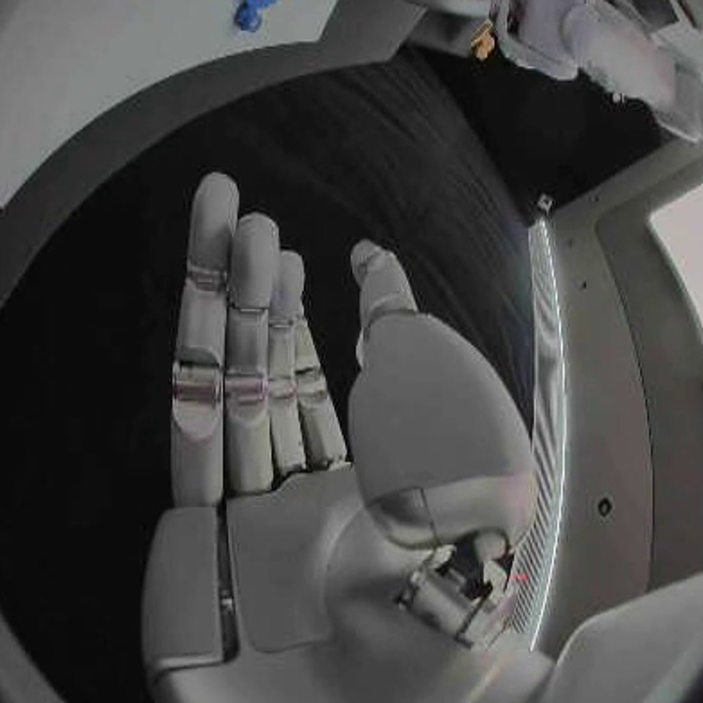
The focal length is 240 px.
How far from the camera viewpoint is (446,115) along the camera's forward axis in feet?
4.461

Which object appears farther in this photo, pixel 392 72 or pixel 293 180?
pixel 392 72

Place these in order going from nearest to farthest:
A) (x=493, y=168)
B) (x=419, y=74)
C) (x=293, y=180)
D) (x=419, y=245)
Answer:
(x=293, y=180)
(x=419, y=245)
(x=419, y=74)
(x=493, y=168)

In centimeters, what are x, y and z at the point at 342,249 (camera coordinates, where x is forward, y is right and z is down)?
(71.0, -2.7, -25.0)

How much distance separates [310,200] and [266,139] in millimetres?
218

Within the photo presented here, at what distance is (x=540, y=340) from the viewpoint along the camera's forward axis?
1.499 meters

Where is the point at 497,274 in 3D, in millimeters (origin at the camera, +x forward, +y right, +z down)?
(1312, 906, -369)

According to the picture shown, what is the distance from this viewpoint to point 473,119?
5.208ft

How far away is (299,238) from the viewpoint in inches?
24.92

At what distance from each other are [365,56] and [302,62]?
0.728ft

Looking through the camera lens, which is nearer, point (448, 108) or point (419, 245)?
point (419, 245)

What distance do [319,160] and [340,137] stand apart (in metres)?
0.168

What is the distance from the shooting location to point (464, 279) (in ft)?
3.541

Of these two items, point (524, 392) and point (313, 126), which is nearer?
point (313, 126)

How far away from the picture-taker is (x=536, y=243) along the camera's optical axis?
189.0 cm

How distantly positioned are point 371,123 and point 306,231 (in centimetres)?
62.6

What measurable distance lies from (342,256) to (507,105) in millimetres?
2025

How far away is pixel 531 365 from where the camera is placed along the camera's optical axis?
143.4 centimetres

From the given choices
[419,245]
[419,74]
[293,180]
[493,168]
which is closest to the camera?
[293,180]

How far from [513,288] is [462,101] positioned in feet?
4.585

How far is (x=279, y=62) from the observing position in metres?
0.218

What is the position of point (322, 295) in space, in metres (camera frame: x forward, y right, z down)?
(0.652, -0.079, -0.122)

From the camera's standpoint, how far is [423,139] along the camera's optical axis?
1095 millimetres
